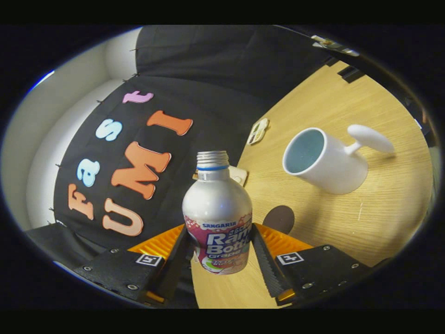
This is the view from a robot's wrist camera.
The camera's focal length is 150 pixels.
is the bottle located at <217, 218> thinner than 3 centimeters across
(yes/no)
No.
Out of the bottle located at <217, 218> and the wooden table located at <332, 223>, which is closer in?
The bottle.
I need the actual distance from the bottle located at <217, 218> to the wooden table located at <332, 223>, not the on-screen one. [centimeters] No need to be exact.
15 centimeters.
